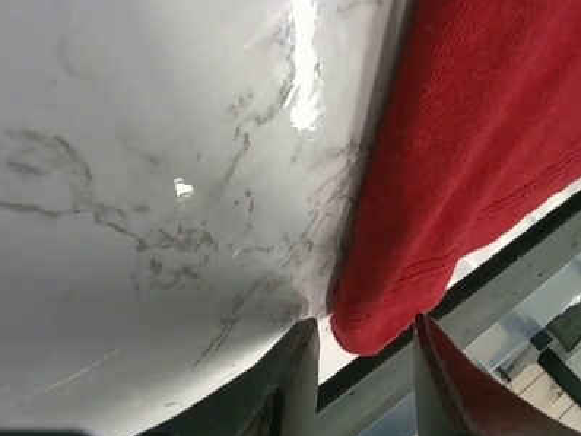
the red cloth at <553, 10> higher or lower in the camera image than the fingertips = Higher.
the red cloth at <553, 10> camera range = 9.5 cm.
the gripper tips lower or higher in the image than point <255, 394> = Higher.
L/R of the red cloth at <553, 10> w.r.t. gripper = Right.
